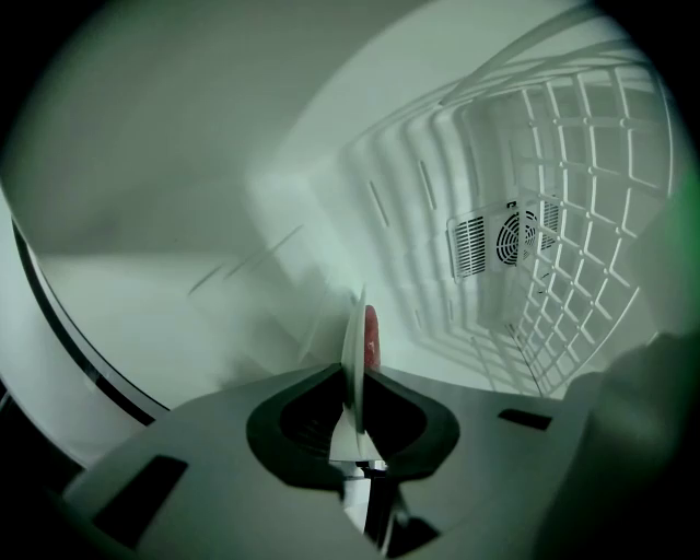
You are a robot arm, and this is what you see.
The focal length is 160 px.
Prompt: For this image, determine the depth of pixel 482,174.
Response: About 138mm

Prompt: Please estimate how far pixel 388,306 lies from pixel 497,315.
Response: About 216mm

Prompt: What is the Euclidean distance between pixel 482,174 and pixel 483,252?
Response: About 105mm

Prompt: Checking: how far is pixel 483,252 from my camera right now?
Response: About 193mm

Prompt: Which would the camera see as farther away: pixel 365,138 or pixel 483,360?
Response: Pixel 483,360

